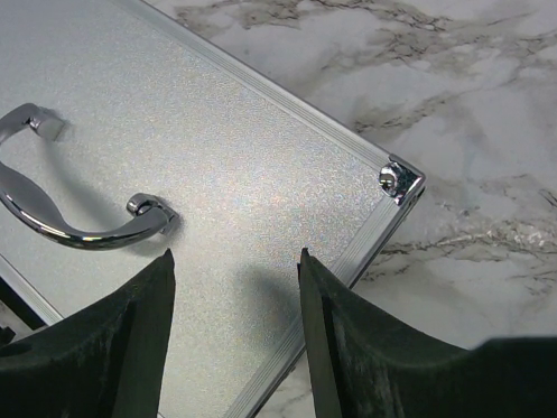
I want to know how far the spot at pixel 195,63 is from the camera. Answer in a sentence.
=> The distance from the camera to the spot at pixel 195,63 comes out to 192mm.
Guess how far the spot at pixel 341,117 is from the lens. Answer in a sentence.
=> From the viewpoint of this photo, the spot at pixel 341,117 is 341mm away.
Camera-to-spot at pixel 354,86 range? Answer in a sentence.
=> Along the camera's viewing axis, the spot at pixel 354,86 is 340mm out.
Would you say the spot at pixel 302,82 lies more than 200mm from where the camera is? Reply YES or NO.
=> YES
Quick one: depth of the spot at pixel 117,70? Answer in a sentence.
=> The z-distance from the camera to the spot at pixel 117,70 is 202mm.
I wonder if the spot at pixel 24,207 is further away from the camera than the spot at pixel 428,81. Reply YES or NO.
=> NO
